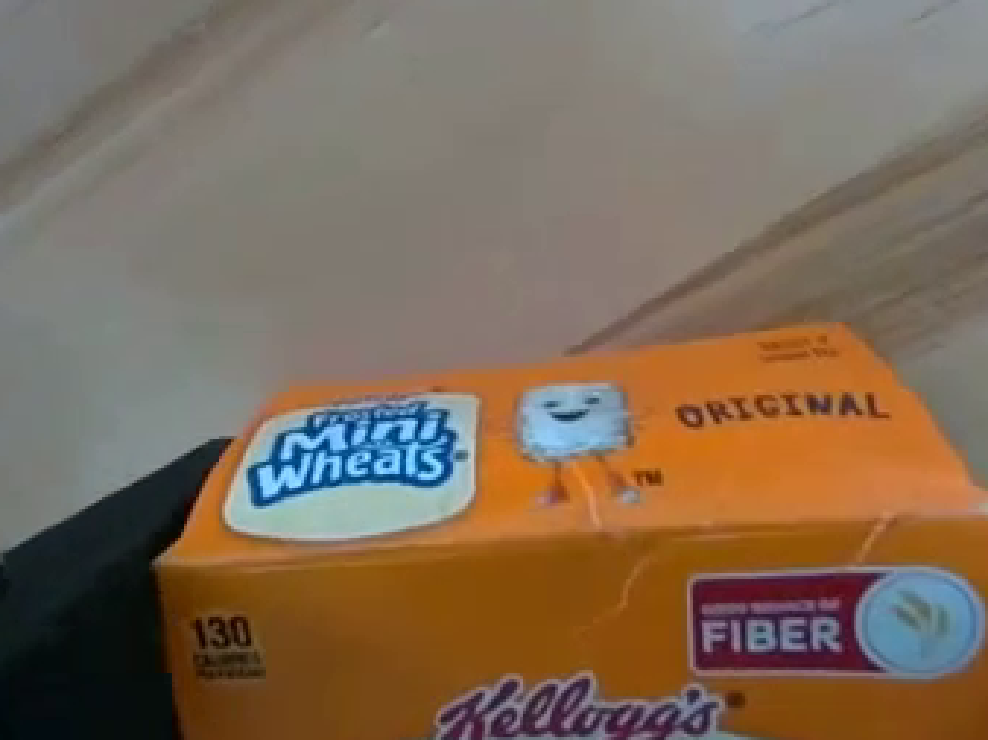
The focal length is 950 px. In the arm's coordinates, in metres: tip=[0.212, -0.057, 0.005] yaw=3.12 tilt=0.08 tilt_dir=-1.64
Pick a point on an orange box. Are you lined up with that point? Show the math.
Orange box: pixel (591, 598)
Going straight down, the gripper lands at: (549, 483)
Offset right in the image ≈ 0.000 m
Offset up in the image ≈ 0.006 m (as if seen from straight overhead; perspective puts the point's pixel below the landing spot)
Image right, in the arm's axes = (cos(yaw), sin(yaw)) = (cos(3.12), sin(3.12)) = (-1.000, 0.022)
Image up, in the arm's axes = (-sin(yaw), cos(yaw)) = (-0.022, -1.000)
Move = offset right × image right + offset up × image up = 0.000 × (-1.000, 0.022) + 0.006 × (-0.022, -1.000) = (0.000, -0.006) m
Goal = tip + move = (0.212, -0.057) + (0.000, -0.006) = (0.212, -0.063) m
Distance to move = √(0.000² + (-0.006)²) = 0.006 m
Lined up (within 0.02 m)? 0.006 < 0.02, so yes
